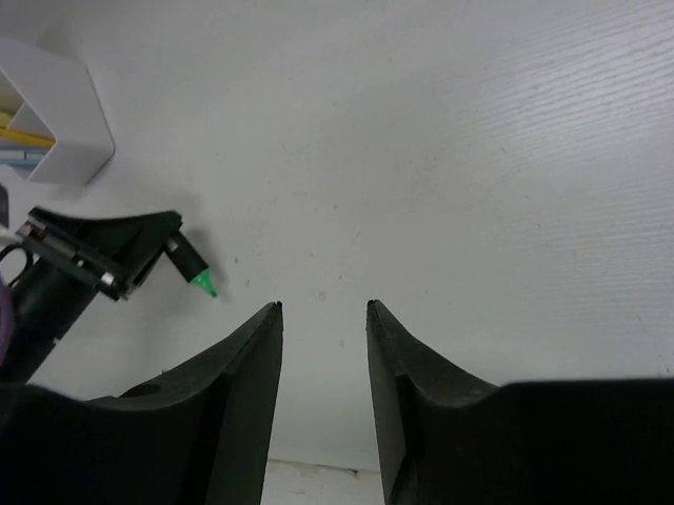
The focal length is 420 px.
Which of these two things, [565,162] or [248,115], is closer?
[565,162]

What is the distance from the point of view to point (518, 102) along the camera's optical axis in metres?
0.298

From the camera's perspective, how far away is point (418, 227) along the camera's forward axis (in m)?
0.338

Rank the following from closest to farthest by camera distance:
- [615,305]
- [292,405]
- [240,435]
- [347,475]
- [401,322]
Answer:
[240,435] < [615,305] < [401,322] < [347,475] < [292,405]

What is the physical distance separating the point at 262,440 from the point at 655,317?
0.273m

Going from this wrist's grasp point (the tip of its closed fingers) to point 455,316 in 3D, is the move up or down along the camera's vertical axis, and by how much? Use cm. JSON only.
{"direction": "down", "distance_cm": 2.8}

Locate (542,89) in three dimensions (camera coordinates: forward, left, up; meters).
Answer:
(0.290, -0.143, 0.116)

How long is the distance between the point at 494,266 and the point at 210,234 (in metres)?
0.293

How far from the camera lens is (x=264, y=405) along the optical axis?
0.360 feet

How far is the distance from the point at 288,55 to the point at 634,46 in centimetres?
27.6

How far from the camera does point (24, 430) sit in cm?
3.2

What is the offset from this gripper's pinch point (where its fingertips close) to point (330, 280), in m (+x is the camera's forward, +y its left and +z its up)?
(0.231, 0.003, -0.003)

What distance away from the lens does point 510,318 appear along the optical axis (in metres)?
0.306

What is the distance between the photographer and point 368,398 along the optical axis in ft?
1.199

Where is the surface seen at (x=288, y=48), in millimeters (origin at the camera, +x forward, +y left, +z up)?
(392, 48, 196)

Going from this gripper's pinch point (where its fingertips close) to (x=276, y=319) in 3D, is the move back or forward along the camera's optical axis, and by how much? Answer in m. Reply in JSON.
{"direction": "back", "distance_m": 0.020}

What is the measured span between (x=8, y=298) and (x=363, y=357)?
0.972 feet

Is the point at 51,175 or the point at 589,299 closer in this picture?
the point at 589,299

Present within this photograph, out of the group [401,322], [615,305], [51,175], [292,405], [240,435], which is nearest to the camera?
[240,435]

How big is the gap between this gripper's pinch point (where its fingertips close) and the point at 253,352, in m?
0.055

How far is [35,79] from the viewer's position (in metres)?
0.466

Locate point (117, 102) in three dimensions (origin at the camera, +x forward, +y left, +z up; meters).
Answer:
(0.519, 0.279, 0.193)

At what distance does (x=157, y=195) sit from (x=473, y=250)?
36.7cm

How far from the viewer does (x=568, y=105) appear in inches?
11.13

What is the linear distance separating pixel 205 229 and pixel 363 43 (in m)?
0.247

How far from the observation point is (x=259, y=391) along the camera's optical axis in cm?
10.2
